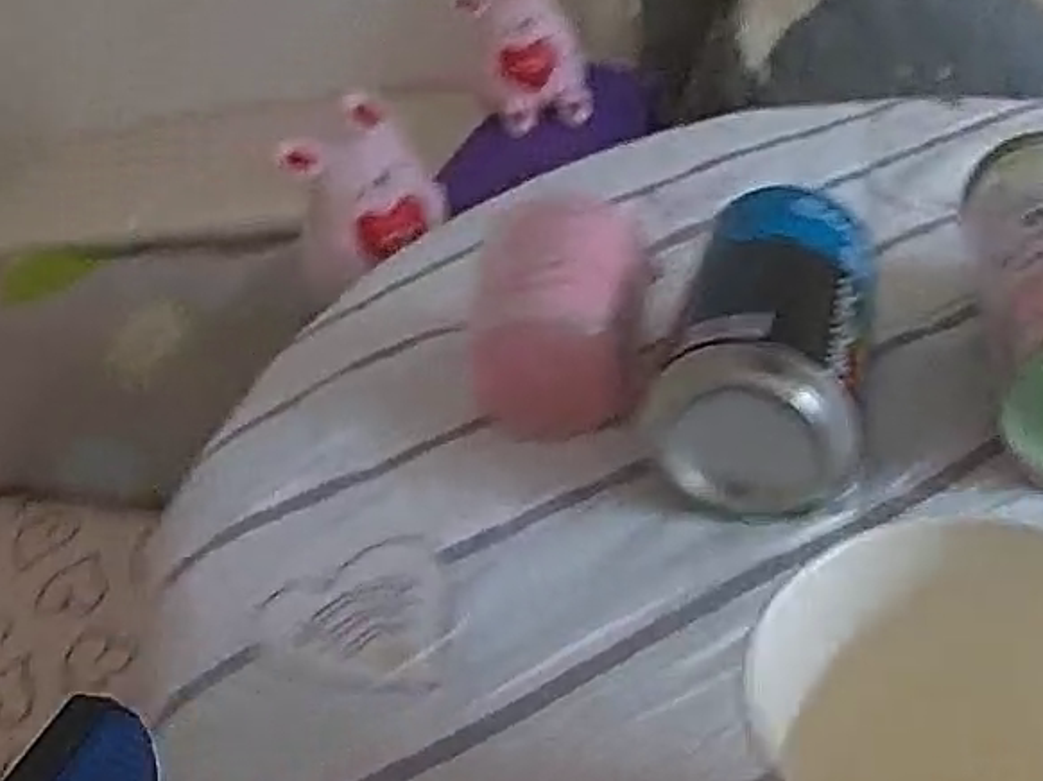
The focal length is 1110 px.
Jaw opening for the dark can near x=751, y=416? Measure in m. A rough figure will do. I'd put it at 0.06 metres.
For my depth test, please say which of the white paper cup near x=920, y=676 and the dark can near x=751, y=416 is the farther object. The dark can is further.
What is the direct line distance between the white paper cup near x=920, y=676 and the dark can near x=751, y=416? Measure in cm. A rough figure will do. The distance is about 14 centimetres.
